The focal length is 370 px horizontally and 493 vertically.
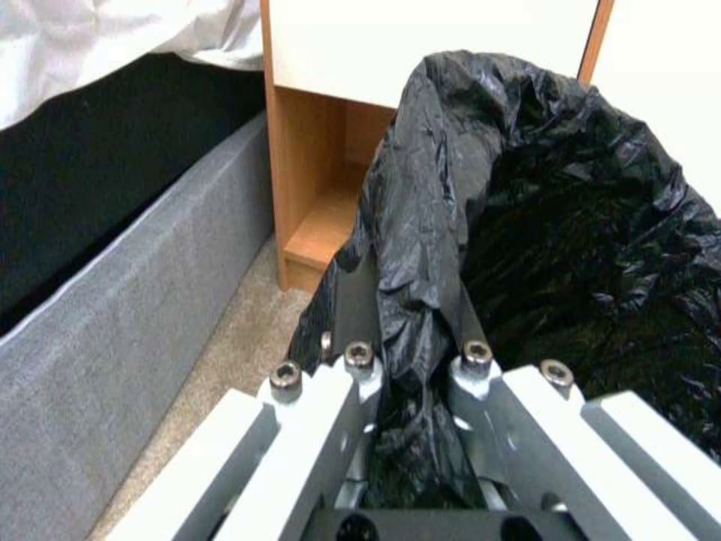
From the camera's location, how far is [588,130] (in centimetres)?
17.0

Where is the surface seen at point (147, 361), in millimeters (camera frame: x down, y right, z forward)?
(85, -262, 445)

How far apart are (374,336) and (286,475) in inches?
1.66

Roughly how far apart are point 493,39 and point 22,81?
41.2 centimetres

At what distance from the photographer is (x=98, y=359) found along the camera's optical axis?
37.7 centimetres

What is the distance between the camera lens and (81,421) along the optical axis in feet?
1.206

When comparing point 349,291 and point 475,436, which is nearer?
point 475,436

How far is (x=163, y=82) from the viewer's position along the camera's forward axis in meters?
0.443

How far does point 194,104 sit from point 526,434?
54.4cm

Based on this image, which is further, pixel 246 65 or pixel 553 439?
pixel 246 65

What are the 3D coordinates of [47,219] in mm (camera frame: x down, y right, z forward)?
(-34, -296, 341)

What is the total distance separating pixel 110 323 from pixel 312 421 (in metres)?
0.403

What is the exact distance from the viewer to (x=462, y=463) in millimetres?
94

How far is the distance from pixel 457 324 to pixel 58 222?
0.411 m

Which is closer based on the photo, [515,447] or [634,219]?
[515,447]

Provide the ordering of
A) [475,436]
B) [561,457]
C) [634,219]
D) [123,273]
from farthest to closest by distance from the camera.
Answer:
[123,273] → [634,219] → [475,436] → [561,457]

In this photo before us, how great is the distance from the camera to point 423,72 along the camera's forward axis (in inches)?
5.58

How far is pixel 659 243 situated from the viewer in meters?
0.193

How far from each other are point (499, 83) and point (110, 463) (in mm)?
483

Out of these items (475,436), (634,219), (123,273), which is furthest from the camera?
(123,273)

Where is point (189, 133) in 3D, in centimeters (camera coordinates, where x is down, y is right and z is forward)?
(-14.2, -24.0, 51.0)

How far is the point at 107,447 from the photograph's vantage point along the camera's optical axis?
1.321ft

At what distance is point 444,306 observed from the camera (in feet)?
0.319
